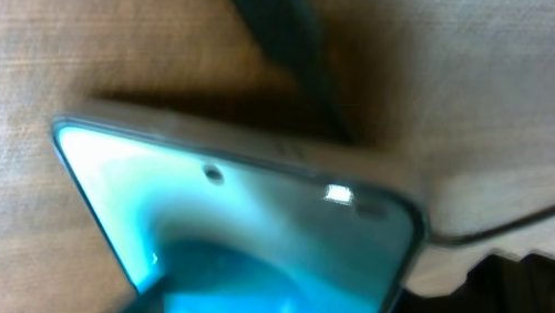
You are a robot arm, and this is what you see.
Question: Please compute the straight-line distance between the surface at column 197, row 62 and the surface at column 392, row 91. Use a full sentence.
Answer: In the real scene, the surface at column 197, row 62 and the surface at column 392, row 91 are separated by 5.0 centimeters, point to point.

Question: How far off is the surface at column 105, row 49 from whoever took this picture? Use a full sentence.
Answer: From the viewpoint of this photo, the surface at column 105, row 49 is 6.6 centimeters away.

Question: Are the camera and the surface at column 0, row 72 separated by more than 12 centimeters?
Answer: no

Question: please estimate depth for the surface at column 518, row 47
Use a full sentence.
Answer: The surface at column 518, row 47 has a depth from the camera of 9.6 centimeters.

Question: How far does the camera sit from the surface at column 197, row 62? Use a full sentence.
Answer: The surface at column 197, row 62 lies at roughly 7.3 centimeters from the camera.

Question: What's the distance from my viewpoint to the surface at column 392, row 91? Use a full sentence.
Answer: Measured from the camera, the surface at column 392, row 91 is 9.3 centimeters away.

